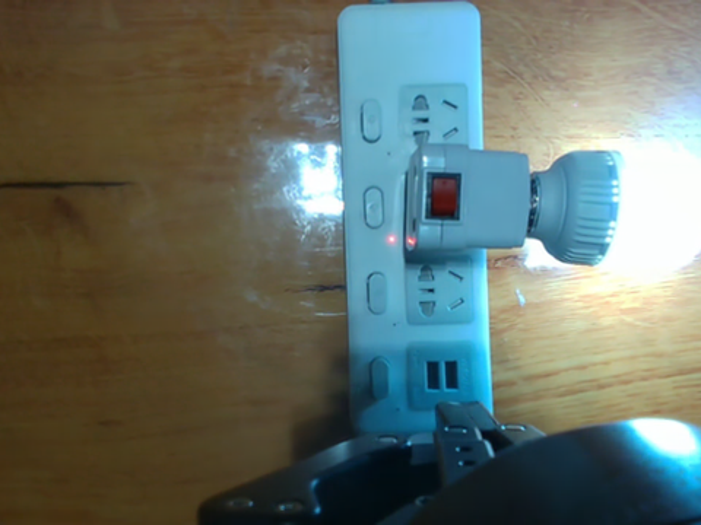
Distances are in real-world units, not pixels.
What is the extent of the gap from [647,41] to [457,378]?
0.208 metres

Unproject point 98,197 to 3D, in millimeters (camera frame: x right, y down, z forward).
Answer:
(-135, -35, 354)

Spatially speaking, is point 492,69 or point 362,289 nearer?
point 362,289

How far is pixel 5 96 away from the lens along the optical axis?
354 mm

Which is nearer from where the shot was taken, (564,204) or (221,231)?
(564,204)

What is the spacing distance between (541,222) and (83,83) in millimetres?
248

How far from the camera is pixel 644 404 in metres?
0.357

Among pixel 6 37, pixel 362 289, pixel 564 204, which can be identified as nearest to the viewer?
pixel 564 204

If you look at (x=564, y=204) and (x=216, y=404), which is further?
(x=216, y=404)

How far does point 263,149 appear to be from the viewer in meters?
0.355

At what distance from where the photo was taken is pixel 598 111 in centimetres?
35.6

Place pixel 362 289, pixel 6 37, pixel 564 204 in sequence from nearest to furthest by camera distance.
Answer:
pixel 564 204 → pixel 362 289 → pixel 6 37

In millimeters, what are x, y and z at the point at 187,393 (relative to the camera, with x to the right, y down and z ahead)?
(-88, 70, 355)

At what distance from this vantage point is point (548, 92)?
356 millimetres

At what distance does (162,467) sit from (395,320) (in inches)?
5.93

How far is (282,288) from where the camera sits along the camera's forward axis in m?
0.356

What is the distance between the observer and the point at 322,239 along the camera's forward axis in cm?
35.6

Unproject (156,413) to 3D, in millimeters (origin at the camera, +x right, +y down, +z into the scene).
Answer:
(-104, 81, 355)

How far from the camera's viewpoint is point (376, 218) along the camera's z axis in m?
0.325

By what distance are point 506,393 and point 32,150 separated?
0.935ft

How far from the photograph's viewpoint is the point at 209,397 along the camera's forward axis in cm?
35.5

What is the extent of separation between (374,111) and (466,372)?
0.137m

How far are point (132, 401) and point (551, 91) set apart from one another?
0.919ft
